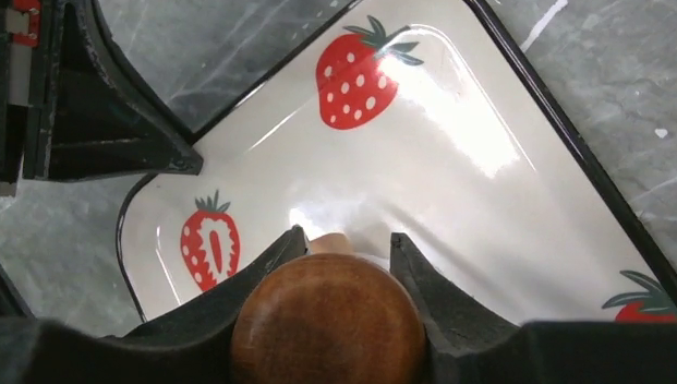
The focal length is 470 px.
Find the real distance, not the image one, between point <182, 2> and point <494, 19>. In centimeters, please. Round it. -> Approx. 21 cm
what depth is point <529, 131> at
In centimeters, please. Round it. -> Approx. 21 cm
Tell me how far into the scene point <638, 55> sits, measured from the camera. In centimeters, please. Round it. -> Approx. 19 cm
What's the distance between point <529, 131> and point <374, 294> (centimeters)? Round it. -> Approx. 16 cm
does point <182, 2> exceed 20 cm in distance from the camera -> Yes
